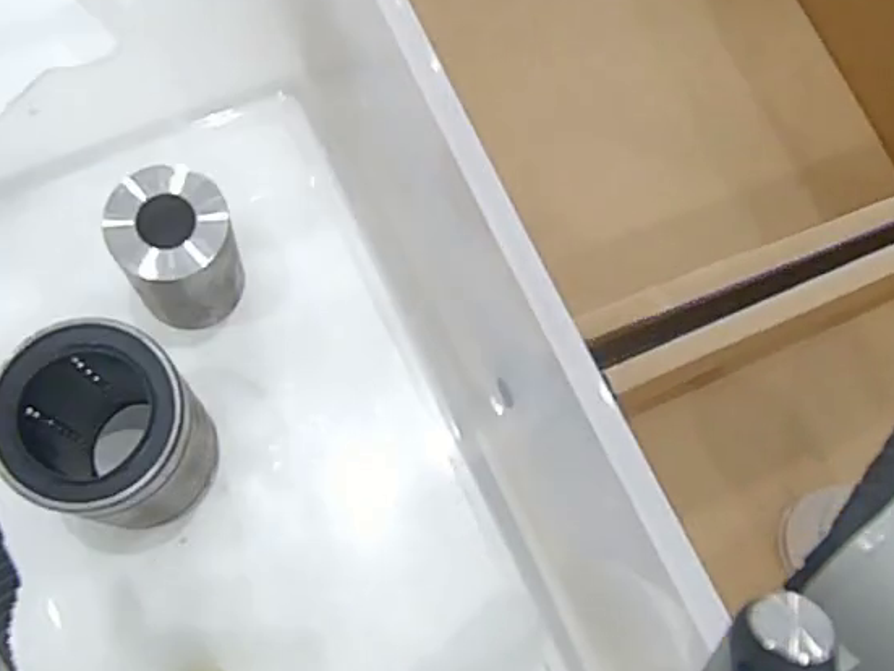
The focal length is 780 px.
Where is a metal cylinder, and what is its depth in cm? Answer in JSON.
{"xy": [169, 230], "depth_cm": 23.2}
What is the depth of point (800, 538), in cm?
26.5
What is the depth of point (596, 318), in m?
0.220
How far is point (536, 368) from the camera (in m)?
0.199
